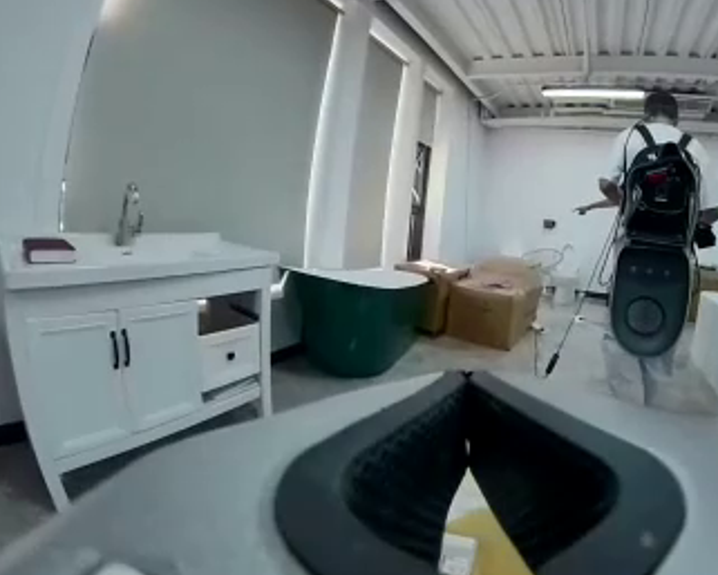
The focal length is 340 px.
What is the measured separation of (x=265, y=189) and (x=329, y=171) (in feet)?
1.484

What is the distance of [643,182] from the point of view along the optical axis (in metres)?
0.901

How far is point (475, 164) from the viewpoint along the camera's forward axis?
395.1 centimetres

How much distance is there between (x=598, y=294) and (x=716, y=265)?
1548 mm

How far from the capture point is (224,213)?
181.5 centimetres

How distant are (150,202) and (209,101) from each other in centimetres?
56.0

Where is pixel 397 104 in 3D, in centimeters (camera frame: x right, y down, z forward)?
(26.9, -160.2, 270.1)

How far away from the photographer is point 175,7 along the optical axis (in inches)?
49.06

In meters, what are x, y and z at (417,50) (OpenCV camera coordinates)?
(0.410, -2.092, 2.522)

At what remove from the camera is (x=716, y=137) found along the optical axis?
7.517 feet

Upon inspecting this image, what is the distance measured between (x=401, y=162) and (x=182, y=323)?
2.266 meters

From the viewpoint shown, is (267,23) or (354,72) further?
(354,72)

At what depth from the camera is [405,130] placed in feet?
9.080

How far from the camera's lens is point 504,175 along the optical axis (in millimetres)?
4057

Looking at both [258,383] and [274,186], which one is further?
[274,186]

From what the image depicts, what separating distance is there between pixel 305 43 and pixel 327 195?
3.260 ft

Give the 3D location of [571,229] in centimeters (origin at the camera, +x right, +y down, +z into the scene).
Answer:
(265.9, -66.8, 366.6)

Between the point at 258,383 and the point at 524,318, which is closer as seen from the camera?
the point at 258,383

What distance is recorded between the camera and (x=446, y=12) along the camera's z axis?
2.164 meters

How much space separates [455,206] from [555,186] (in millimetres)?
1431

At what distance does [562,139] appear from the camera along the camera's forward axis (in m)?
3.501
